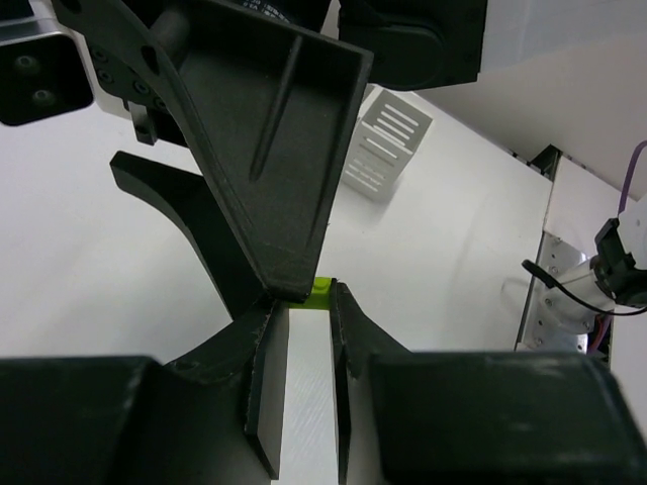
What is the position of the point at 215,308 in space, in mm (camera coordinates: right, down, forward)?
(-115, 68, 410)

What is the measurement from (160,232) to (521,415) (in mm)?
448

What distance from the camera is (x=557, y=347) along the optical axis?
50.0 cm

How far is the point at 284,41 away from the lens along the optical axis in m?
0.123

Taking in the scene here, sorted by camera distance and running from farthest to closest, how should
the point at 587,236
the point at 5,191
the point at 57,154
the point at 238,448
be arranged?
the point at 587,236
the point at 57,154
the point at 5,191
the point at 238,448

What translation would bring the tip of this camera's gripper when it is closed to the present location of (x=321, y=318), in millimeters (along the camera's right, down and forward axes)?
(1, 65, 288)

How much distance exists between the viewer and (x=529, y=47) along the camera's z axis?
0.203 metres

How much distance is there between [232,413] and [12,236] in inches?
17.12

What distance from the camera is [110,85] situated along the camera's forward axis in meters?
0.162

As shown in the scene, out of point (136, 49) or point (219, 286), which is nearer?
point (136, 49)

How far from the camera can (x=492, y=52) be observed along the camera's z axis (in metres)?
0.203

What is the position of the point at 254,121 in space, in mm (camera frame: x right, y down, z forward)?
(-22, -37, 120)

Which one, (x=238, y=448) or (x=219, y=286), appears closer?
(x=238, y=448)

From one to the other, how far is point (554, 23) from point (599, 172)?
25.17 inches

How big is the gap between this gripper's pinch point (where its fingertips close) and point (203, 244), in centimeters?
5.9

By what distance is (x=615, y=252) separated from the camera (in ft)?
1.402

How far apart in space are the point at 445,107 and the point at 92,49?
2.316 feet

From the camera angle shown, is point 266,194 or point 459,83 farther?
point 459,83

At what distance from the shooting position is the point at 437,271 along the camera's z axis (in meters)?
0.514

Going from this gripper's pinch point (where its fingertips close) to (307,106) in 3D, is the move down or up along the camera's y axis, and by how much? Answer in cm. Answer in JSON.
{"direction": "up", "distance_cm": 6.2}

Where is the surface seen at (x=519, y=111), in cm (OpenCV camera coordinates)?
(34.0, -23.3, 69.7)

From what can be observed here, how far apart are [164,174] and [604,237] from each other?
0.468 metres

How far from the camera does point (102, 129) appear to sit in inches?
18.63

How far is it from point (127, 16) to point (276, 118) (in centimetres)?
5.1

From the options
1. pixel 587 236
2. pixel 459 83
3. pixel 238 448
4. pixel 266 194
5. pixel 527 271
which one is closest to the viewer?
pixel 238 448

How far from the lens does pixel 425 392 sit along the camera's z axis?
0.111ft

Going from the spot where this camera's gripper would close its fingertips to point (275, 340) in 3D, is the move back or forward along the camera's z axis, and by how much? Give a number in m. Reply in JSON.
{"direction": "back", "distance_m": 0.030}
